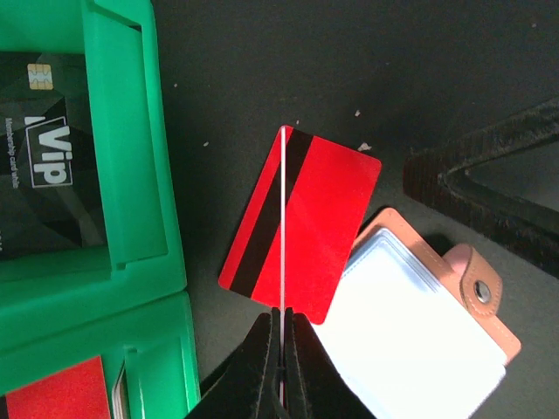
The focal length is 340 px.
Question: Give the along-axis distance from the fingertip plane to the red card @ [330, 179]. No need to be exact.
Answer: 9 centimeters.

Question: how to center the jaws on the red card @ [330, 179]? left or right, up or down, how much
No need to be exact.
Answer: 2 centimeters right, 1 centimeter up.

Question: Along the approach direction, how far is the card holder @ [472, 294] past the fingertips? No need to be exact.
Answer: 5 centimeters.

